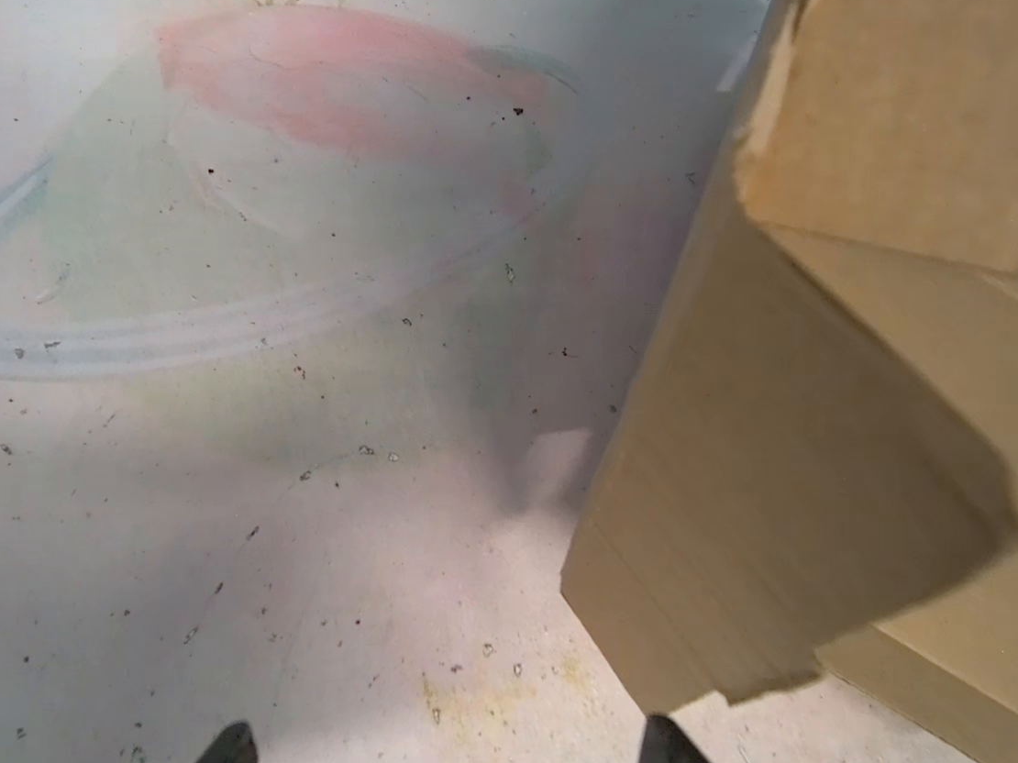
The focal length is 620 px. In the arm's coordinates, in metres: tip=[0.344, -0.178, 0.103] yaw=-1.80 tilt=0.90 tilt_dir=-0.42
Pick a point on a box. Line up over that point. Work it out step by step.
Box: pixel (959, 34)
Going straight down, the gripper lands at: (357, 717)
Gap right in the image: about 0.038 m
Gap up in the image: about 0.066 m
Image right, in the arm's axes = (cos(yaw), sin(yaw)) = (cos(-1.80), sin(-1.80)) = (-0.227, -0.974)
Image up, in the arm's axes = (-sin(yaw), cos(yaw)) = (0.974, -0.227)
Move = gap right * image right + gap up * image up = 0.038 * (-0.227, -0.974) + 0.066 * (0.974, -0.227) = (0.056, -0.052) m
New position = tip + move = (0.344, -0.178) + (0.056, -0.052) = (0.400, -0.230) m
Distance to move = sqrt(0.056^2 + (-0.052)^2) = 0.076 m
Lined up already (within 0.02 m)? 0.076 >= 0.02, so no
